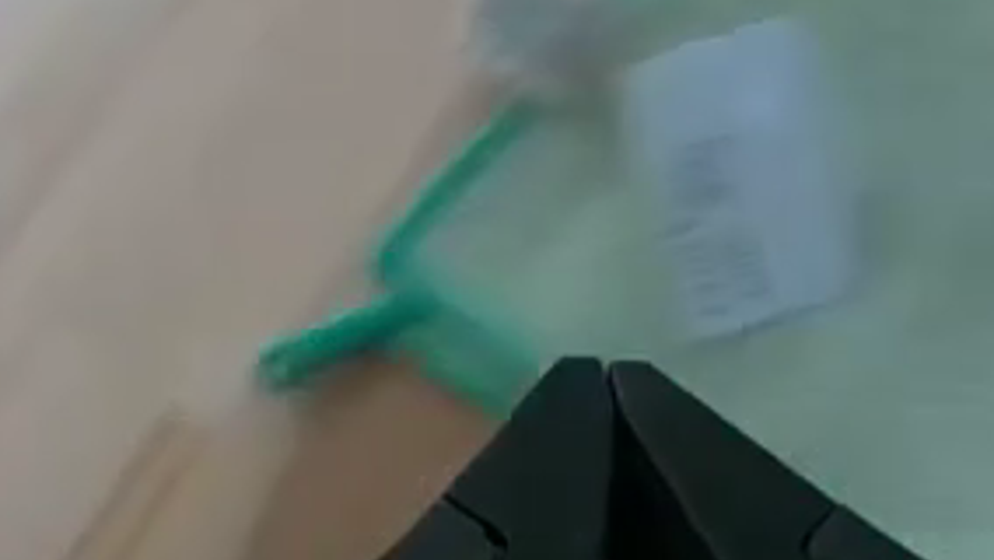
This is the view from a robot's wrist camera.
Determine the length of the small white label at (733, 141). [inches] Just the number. 2
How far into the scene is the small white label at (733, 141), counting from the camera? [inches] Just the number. 9
